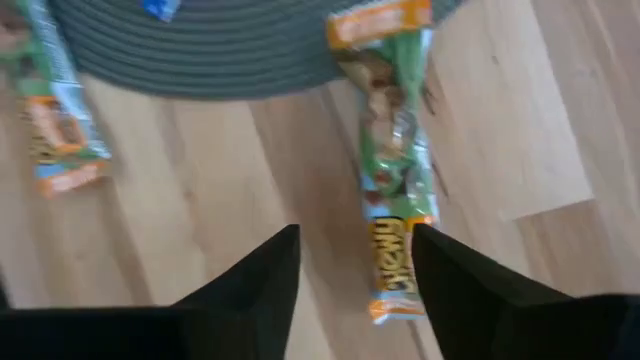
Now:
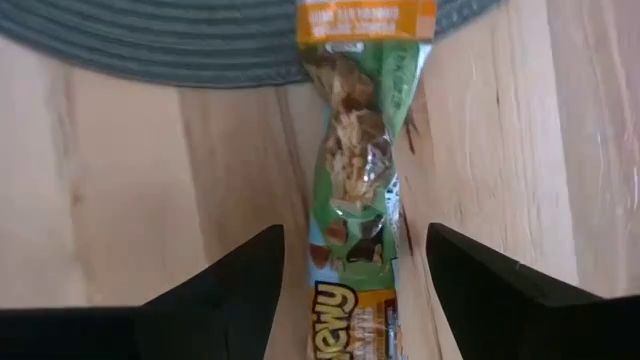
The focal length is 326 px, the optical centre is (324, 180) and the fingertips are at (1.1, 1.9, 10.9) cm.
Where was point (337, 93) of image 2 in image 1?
[366, 79]
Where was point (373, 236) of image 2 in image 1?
[411, 178]
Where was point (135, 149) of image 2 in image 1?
[224, 151]
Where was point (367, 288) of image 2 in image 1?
[413, 216]
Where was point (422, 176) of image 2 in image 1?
[444, 130]
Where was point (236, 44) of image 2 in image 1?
[286, 59]
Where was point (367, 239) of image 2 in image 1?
[406, 181]
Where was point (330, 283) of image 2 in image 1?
[384, 217]
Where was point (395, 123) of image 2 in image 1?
[412, 91]
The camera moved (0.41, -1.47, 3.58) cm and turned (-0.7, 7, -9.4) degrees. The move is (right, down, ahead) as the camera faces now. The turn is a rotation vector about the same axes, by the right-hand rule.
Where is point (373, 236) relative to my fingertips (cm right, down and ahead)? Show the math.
In image 1: (411, 178)
Lens distortion: small
With the camera's turn undone = (411, 178) rotated by (0.7, -7, 9.4) degrees = (369, 185)
Disparity in y = 185 - 236 = -51 px
Pixels from centre = 185 - 180 = 5 px
Depth = (focal length * move down - pixels from centre * move ahead) / disparity = (326 * (-1.47) - 5 * 3.58) / (-51) = (-479.22 - 17.9) / (-51) = -497.12 / (-51) = 9.7 cm
Right of the camera = (x - centre x) * depth / focal length = (373 - 324) * 9.7 / 326 = 1.5 cm
Down from the camera = (y - centre y) * depth / focal length = (236 - 180) * 9.7 / 326 = 1.7 cm
From the fingertips = (right, down, depth) - fingertips = (1.5, 1.7, 9.7) - (1.1, 1.9, 10.9) = (0.4, -0.2, -1.2) cm
Between the fingers? yes
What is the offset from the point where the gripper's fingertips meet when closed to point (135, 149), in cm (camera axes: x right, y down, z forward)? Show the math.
In image 1: (224, 151)
Lens distortion: small
With the camera's turn undone = (224, 151) rotated by (0.7, -7, 9.4) degrees = (185, 125)
Disparity in x = 185 - 135 = 50 px
Pixels from centre = 185 - 324 = -139 px
Depth = (focal length * move right - pixels from centre * move ahead) / disparity = (326 * 0.41 - (-139) * 3.58) / 50 = (133.66 - (-497.62)) / 50 = 631.28 / 50 = 12.6 cm
Right of the camera = (x - centre x) * depth / focal length = (135 - 324) * 12.6 / 326 = -7.3 cm
Down from the camera = (y - centre y) * depth / focal length = (149 - 180) * 12.6 / 326 = -1.2 cm
From the fingertips = (right, down, depth) - fingertips = (-7.3, -1.2, 12.6) - (1.1, 1.9, 10.9) = (-8.4, -3.1, 1.7) cm
Between the fingers? no
